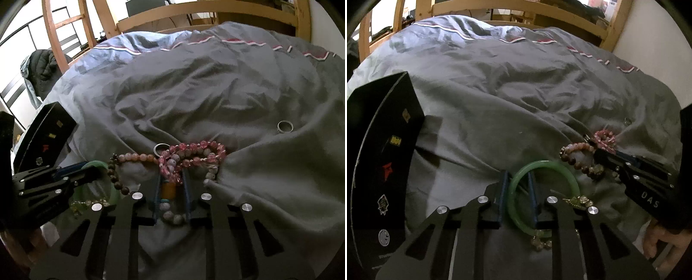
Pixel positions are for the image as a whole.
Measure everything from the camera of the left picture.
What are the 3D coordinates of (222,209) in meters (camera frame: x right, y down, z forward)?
(0.029, 0.040, 0.065)

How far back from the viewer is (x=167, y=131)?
0.497ft

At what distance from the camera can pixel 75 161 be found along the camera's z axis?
160 mm

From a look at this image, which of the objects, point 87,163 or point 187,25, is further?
point 187,25

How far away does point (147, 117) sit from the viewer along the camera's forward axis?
0.172 metres

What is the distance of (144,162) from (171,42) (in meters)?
0.425

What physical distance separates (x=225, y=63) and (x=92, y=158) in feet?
0.799

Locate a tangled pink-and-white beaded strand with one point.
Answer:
[194, 155]

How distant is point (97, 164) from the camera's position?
0.145 meters

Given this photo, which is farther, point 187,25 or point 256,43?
point 187,25

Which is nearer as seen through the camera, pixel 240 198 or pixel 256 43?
pixel 240 198

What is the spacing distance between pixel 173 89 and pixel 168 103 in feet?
0.092

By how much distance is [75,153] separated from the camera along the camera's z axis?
0.556 ft

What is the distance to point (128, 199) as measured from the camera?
0.073 meters

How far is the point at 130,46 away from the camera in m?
0.375

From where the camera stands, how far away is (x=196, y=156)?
0.128 meters

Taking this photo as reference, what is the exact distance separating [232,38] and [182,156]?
34.5cm

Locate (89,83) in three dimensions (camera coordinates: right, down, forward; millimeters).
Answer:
(-241, -160, 305)
